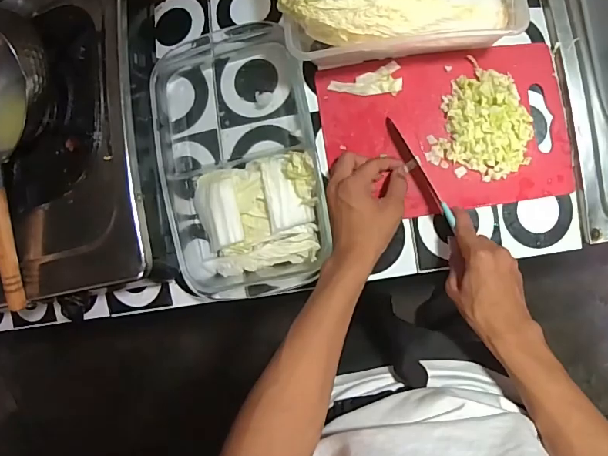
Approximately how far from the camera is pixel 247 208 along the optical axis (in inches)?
20.45

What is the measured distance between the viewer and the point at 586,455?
1.025 ft

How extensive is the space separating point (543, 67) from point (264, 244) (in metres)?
0.384

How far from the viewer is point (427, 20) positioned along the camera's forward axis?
0.404 m

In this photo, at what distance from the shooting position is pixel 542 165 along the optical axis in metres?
0.491

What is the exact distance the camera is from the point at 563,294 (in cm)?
125.4

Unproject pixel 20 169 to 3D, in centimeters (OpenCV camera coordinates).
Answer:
(-31.5, -6.8, 45.2)

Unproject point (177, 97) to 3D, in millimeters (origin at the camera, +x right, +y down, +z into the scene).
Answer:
(-155, -155, 542)

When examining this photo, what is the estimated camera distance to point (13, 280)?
454 millimetres

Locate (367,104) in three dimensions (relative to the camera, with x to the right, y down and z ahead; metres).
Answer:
(0.068, -0.139, 0.519)

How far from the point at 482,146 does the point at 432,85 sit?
0.088 meters

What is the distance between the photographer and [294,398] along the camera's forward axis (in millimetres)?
373

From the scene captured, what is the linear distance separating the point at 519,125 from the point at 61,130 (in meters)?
0.505

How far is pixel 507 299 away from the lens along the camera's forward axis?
0.411 meters

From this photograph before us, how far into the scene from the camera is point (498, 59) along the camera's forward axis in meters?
0.482
